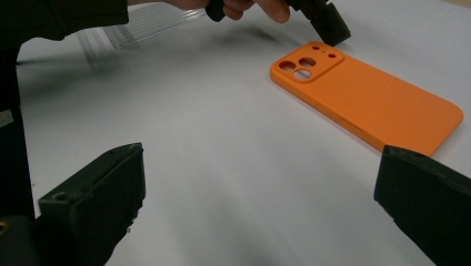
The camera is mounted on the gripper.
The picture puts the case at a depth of 20 cm.
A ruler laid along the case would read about 15 cm.
